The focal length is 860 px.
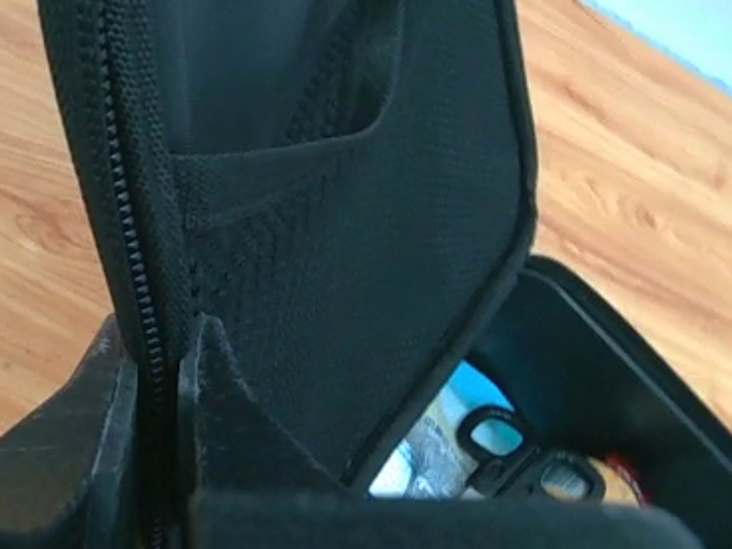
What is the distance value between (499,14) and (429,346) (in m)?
0.11

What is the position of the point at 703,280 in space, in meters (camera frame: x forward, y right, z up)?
(0.575, 0.202, -0.002)

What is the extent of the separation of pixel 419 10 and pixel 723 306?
1.295ft

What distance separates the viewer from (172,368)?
0.11 metres

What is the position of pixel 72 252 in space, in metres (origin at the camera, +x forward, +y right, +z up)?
(0.348, -0.124, 0.009)

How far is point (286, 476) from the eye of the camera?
0.268 feet

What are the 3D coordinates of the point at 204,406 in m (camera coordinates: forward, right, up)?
(0.100, -0.019, -0.015)

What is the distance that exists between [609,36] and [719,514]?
36.0 centimetres

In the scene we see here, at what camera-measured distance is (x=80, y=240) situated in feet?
1.16

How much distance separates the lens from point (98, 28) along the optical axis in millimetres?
96

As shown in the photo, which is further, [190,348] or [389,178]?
[389,178]

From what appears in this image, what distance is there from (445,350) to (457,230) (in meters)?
0.04

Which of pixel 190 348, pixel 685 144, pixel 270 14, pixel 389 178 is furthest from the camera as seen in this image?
pixel 685 144

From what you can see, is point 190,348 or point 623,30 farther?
point 623,30

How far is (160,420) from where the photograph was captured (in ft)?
0.34

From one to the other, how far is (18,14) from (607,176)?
367 mm

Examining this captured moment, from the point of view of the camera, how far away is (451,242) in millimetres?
252

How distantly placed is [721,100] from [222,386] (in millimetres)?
639

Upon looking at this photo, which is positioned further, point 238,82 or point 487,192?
point 487,192

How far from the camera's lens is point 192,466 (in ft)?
0.27

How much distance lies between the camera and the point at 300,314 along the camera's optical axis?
18.8 centimetres

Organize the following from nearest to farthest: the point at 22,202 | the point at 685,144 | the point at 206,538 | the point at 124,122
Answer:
the point at 206,538 → the point at 124,122 → the point at 22,202 → the point at 685,144

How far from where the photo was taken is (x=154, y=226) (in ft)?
0.35
